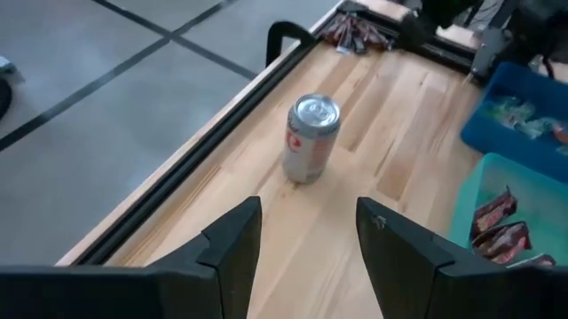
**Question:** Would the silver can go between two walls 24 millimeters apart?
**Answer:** nope

